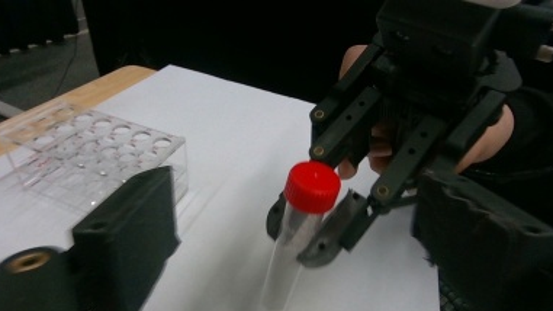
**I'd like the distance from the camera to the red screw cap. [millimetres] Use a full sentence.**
Relative to the camera, the red screw cap sits at a depth of 119 millimeters.

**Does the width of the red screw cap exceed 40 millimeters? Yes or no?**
no

